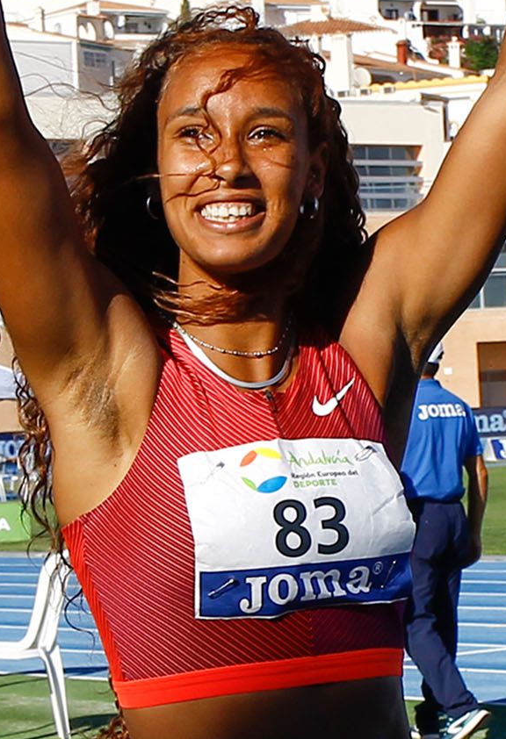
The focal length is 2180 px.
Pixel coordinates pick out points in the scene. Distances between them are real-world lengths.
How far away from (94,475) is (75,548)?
88mm

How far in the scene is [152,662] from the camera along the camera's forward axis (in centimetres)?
240

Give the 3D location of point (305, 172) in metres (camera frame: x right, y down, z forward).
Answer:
(0.06, -0.24, 2.63)

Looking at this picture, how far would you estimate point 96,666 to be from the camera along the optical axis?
15.4 m

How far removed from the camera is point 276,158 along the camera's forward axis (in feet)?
8.48

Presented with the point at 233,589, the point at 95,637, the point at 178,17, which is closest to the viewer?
the point at 233,589

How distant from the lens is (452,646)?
10.9 metres

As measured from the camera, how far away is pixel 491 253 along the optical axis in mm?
2706

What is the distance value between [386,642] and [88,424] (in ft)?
1.38

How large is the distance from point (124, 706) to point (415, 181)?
221 ft

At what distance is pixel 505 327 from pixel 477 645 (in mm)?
47784

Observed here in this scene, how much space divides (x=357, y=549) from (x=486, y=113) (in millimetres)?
595

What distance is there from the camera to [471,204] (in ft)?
8.74

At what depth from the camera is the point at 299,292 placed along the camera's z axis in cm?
266

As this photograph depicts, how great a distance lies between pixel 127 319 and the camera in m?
2.50

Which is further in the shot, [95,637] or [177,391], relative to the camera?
[95,637]

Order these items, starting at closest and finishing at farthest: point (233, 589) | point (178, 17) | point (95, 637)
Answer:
1. point (233, 589)
2. point (178, 17)
3. point (95, 637)

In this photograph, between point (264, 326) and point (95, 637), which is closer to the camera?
point (264, 326)

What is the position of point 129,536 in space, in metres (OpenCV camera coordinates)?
(-0.14, 0.19, 2.42)

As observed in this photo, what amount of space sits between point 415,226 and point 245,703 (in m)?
0.67

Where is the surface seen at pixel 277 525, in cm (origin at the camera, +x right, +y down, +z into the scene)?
(3, 17, 240)

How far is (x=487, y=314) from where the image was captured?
6241 centimetres
